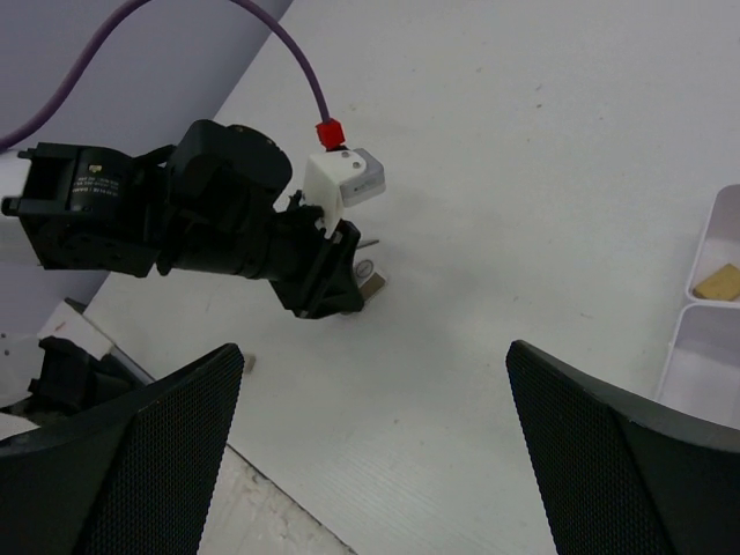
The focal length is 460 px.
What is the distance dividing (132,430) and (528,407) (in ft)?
0.329

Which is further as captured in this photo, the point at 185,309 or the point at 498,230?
the point at 185,309

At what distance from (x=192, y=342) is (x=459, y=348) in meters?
0.360

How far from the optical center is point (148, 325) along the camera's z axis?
0.647m

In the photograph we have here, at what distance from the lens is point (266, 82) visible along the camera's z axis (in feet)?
2.545

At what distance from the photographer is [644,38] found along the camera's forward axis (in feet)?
1.566

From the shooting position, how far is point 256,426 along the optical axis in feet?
1.628

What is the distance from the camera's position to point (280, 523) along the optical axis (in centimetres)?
43.3

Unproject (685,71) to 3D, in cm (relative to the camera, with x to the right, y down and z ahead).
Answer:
(30.1, -21.0, 44.2)

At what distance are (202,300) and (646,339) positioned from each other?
523 mm

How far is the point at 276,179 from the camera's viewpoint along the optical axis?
30.3 cm

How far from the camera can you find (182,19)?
2.491 ft

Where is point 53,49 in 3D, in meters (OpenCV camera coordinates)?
(-0.466, -0.337, 0.643)

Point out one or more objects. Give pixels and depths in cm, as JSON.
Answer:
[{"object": "tan eraser", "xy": [719, 280], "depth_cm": 34.2}]

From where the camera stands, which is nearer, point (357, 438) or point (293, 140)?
point (357, 438)

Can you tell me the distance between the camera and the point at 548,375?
114mm

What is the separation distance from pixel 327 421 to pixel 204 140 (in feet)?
0.976

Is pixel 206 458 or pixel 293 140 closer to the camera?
pixel 206 458
